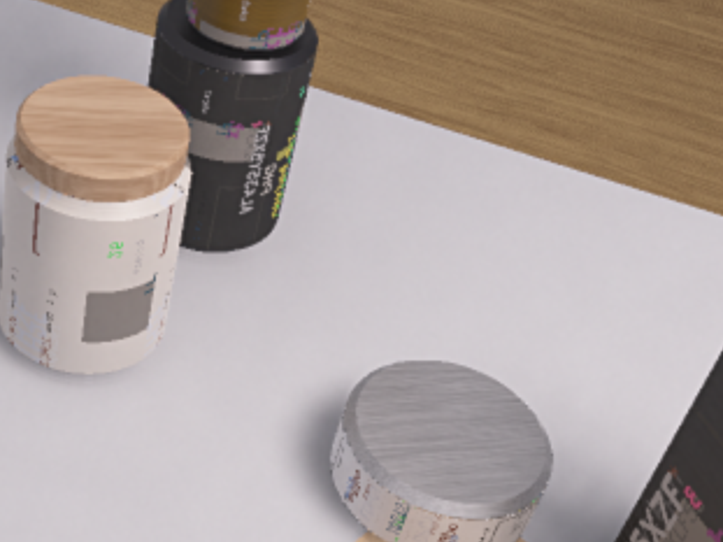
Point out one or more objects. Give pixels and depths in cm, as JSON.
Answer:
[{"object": "can", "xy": [231, 126], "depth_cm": 60.4}, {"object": "jar", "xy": [91, 222], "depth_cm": 51.4}]

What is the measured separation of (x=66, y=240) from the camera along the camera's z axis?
1.709 feet

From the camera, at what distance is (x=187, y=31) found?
595 millimetres

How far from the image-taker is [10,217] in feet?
1.75

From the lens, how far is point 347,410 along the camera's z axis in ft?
1.80

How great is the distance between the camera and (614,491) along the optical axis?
1.954ft

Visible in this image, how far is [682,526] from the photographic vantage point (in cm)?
49.2
